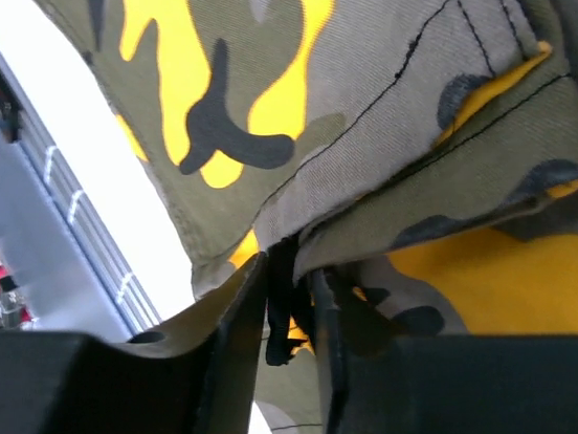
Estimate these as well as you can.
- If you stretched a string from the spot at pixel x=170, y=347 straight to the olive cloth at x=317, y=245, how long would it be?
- approximately 73 mm
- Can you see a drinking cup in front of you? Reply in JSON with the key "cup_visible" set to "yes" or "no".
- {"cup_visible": "no"}
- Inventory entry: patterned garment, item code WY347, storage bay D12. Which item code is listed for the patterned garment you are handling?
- Item code WY347
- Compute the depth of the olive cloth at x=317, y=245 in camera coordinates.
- approximately 134 mm
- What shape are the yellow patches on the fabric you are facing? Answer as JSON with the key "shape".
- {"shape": "irregular, rounded blobs"}
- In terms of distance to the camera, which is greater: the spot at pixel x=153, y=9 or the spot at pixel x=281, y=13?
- the spot at pixel x=153, y=9
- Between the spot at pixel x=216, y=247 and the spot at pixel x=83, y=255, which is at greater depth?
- the spot at pixel x=83, y=255
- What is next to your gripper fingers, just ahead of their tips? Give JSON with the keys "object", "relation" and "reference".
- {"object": "camouflage-patterned cloth", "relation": "next to", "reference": "gripper fingers"}
